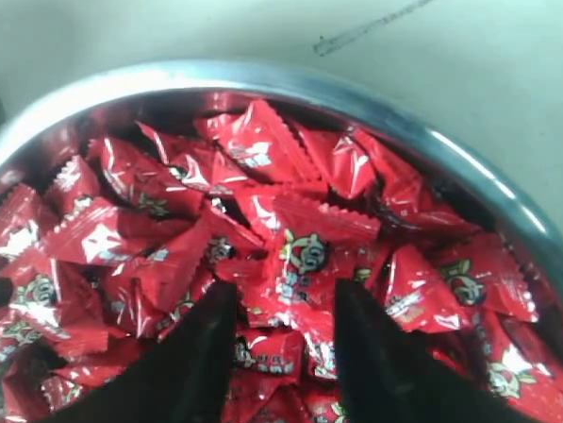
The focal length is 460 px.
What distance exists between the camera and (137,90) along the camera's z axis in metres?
0.125

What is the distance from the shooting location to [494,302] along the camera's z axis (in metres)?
0.136

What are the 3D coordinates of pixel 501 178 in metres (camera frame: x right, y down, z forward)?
(0.053, -0.008, 0.111)

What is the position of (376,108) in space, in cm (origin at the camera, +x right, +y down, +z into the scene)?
(2.3, -2.5, 11.2)

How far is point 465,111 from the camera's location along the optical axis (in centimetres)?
14.3

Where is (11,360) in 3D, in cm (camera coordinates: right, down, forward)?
(-10.2, 5.6, 18.3)

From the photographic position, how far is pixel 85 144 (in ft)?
0.513

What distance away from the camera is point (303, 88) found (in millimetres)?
115

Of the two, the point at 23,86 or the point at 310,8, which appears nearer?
the point at 310,8

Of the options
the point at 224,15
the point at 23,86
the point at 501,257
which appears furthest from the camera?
the point at 23,86

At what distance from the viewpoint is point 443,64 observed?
0.140m

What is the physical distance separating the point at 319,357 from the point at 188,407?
6.7cm

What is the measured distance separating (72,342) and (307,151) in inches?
4.21

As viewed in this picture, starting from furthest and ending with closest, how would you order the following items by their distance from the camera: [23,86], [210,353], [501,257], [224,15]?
[23,86], [224,15], [501,257], [210,353]

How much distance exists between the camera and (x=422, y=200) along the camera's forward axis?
0.129 m

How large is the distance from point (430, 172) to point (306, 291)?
0.159 feet

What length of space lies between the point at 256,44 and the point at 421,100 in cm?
5.7

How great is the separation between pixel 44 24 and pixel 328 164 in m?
0.117

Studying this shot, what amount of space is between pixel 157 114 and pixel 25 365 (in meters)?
0.116

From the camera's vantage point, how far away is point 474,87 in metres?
0.140

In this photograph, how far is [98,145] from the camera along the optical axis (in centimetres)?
15.4
